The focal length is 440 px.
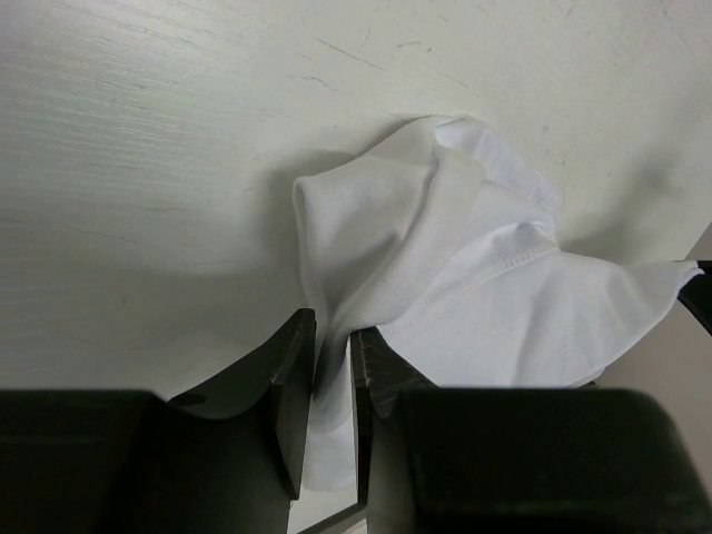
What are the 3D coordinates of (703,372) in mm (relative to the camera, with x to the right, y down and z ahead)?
(572, 162, 694)

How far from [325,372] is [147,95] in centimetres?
9.2

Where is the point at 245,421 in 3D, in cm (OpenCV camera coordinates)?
(-1.3, 1.9, 5.6)

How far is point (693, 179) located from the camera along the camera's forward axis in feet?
1.449

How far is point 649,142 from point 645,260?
234 mm

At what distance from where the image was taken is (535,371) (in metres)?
0.247

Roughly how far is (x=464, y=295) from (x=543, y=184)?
8.6 centimetres

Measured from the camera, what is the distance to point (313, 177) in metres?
0.146

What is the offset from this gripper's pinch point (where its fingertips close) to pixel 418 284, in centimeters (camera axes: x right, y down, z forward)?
(3.1, -1.2, 0.9)

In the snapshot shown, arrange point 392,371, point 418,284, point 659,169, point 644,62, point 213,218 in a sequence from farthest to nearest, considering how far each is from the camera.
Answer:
point 659,169 > point 644,62 > point 418,284 > point 213,218 > point 392,371

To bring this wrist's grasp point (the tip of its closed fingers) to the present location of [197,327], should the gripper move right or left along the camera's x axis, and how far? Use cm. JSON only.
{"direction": "left", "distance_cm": 4.9}

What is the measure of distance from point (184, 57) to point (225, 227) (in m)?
0.052

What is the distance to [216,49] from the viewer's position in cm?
11.3

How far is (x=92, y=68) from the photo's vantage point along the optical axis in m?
0.099

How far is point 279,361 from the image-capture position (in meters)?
0.097

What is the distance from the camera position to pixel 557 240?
0.315 m

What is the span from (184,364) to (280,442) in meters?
0.099

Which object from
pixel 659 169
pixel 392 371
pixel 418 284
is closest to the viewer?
pixel 392 371

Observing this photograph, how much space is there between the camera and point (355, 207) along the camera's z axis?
0.499 ft

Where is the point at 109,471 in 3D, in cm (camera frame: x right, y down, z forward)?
(-1.7, 1.4, 3.1)

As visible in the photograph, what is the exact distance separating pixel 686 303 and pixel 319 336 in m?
0.281

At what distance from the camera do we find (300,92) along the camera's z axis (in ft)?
0.438

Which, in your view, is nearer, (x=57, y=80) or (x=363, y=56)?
(x=57, y=80)

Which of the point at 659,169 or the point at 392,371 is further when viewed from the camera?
the point at 659,169

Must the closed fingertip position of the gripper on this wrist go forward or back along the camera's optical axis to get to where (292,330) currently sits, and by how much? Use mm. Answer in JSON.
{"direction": "back", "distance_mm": 29}

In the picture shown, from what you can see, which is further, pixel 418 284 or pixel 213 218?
pixel 418 284

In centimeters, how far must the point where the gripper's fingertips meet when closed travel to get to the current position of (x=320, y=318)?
0.4
